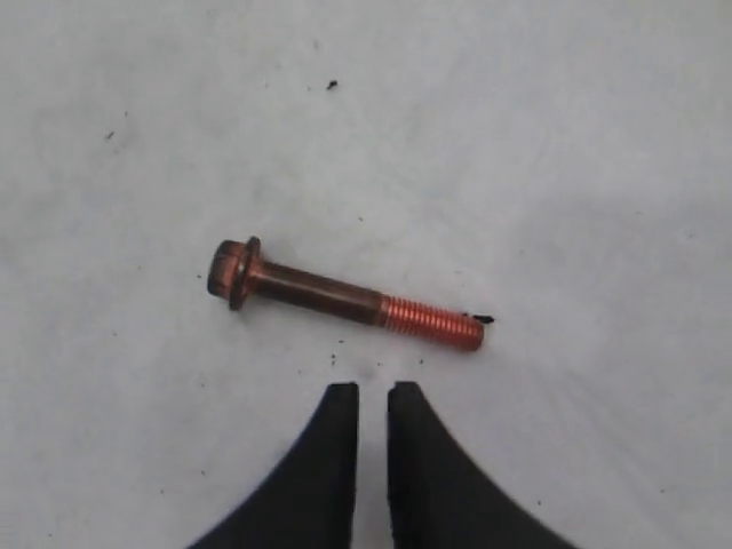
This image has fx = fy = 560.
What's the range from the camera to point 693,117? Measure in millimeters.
162
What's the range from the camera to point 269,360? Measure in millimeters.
158
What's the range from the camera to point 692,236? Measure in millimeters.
160
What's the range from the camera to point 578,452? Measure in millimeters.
157
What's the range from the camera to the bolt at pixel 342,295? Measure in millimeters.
151
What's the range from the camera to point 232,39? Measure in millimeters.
164
